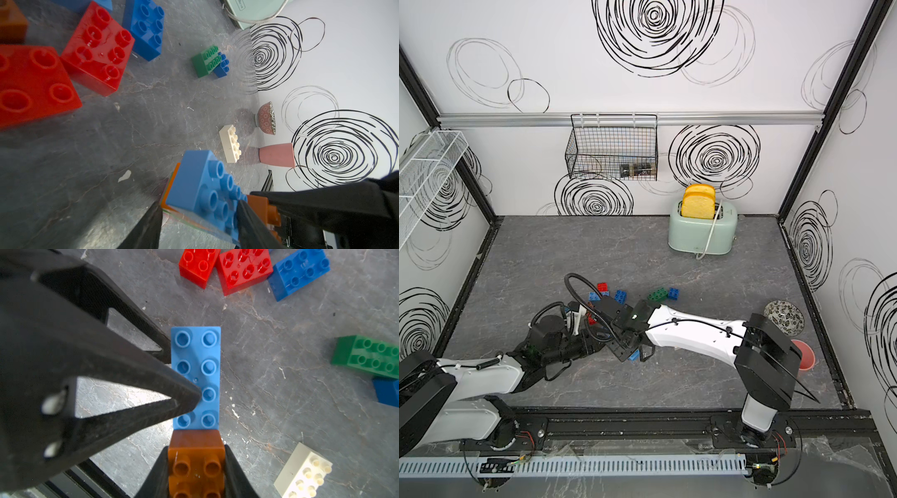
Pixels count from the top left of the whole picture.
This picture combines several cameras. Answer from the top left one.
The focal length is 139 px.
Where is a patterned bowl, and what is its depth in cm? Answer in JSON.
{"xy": [266, 118], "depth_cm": 48.0}
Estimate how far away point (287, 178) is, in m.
0.64
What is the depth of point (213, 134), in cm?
24.7
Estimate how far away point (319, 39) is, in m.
0.56
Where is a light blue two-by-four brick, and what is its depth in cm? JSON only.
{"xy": [200, 185], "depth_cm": 7.0}
